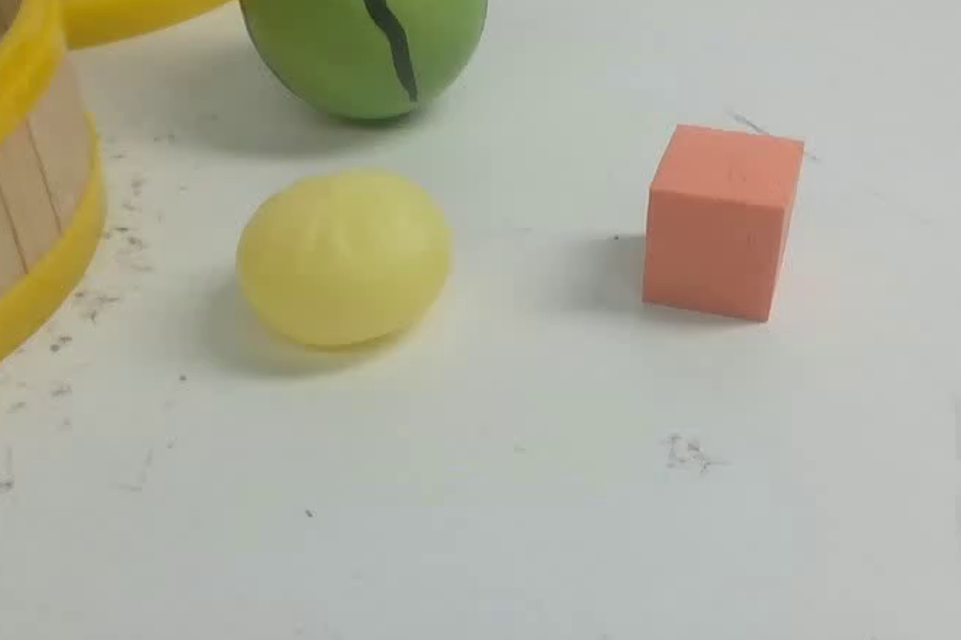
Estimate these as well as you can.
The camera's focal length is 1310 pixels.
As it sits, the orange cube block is 37 mm tall.
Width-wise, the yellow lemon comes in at 53 mm.
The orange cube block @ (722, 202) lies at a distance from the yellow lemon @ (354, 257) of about 91 mm.
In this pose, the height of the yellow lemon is 37 mm.
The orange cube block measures 34 mm across.
